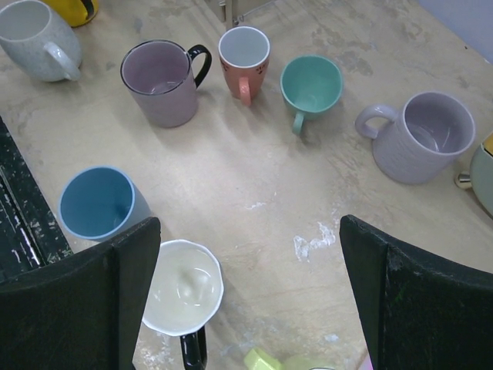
Q: For the white mug at (38, 40), what's the left/right correction for the gripper, in m? No need to be exact. Just the number. Count right as positive.
A: -0.29
Q: how far do the fingers have to go forward to get to the blue mug at (102, 203)
Measure in m. No need to be exact. Just the number.
A: 0.13
Q: Measure how far the pale green mug at (312, 81) is from the gripper's fingertips. Measure in m. No need to be exact. Just the number.
A: 0.36
Q: How far to the side of the end effector does the blue mug at (102, 203) lie, in m? No need to be exact. Just the number. Count right as positive.
A: -0.18
